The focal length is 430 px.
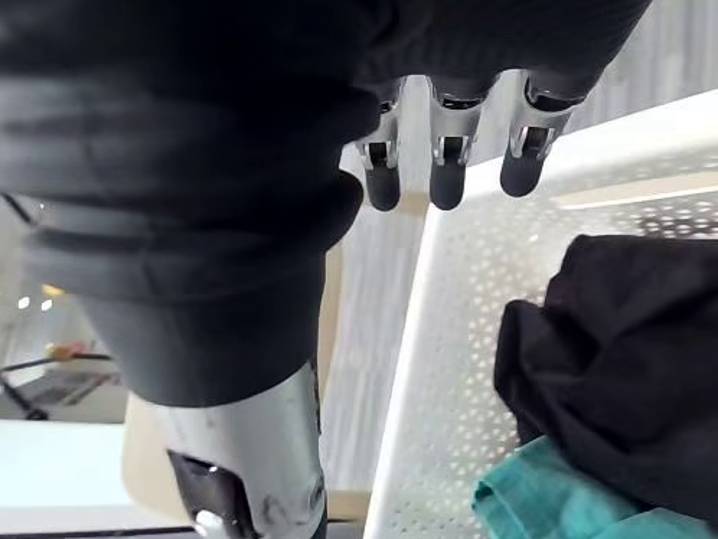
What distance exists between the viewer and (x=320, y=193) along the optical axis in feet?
0.201

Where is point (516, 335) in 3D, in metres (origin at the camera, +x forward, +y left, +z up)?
(0.298, -0.110, -0.046)

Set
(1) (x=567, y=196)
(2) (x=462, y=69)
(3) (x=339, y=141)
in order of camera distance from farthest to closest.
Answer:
1. (1) (x=567, y=196)
2. (2) (x=462, y=69)
3. (3) (x=339, y=141)

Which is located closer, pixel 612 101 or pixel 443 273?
pixel 443 273

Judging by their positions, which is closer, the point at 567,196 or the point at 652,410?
the point at 652,410

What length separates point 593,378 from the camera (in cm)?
24.9

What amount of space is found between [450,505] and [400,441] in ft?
0.222

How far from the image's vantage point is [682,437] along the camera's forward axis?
8.21 inches

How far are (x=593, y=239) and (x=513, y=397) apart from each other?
0.388 ft

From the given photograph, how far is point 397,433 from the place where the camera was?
33.4cm

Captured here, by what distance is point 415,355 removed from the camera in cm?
33.8

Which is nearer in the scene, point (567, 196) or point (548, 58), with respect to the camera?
point (548, 58)

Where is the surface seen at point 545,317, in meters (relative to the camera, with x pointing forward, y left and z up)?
(0.286, -0.126, -0.032)

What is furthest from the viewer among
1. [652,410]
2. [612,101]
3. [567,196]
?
[612,101]

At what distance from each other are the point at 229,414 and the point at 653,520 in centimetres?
27.2

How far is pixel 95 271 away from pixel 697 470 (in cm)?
26.4

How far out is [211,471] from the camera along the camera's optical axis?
0.230 ft

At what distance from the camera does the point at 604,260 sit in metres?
0.261

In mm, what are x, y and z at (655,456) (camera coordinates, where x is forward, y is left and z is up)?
(217, -156, -98)

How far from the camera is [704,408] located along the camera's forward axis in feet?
0.674

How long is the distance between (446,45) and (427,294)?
274 mm

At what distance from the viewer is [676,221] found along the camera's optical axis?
0.261 m
